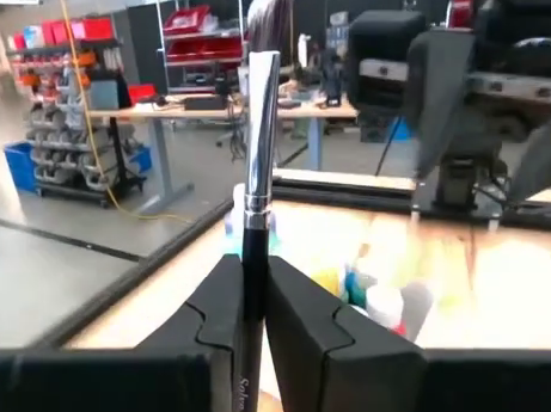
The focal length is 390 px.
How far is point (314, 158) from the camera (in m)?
2.402
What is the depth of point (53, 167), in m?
3.280
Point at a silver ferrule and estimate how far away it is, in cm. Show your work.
Location: (264, 60)
Edges: (257, 229), (264, 52)
Size in pixels = √((264 - 257)² + (229 - 52)²) = 177 px
True size ≈ 4.1 cm
Distance from the camera = focal length · true size / size in pixels = 390 · 4.1 / 177 = 9.0 cm
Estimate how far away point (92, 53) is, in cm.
271.2
